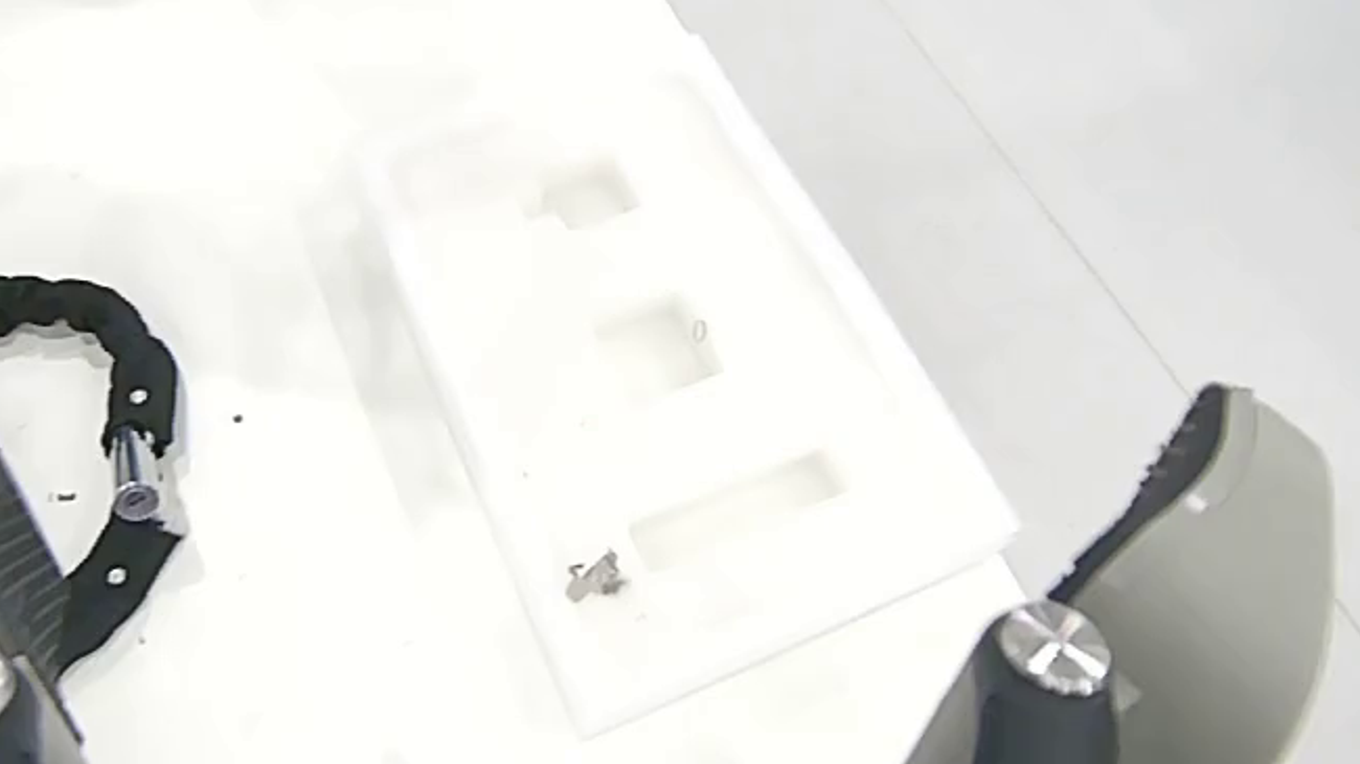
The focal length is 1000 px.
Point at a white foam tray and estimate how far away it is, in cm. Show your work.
Position in the image: (670, 377)
Endpoints: (461, 449), (861, 277)
Apparent size = √((861 − 461)² + (449 − 277)²) = 435 px
True size ≈ 20.4 cm
Depth = focal length × true size ÷ apparent size = 1000 × 20.4 ÷ 435 = 46.9 cm
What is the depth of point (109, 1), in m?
0.585
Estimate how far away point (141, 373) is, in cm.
45.8
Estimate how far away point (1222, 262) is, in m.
1.295
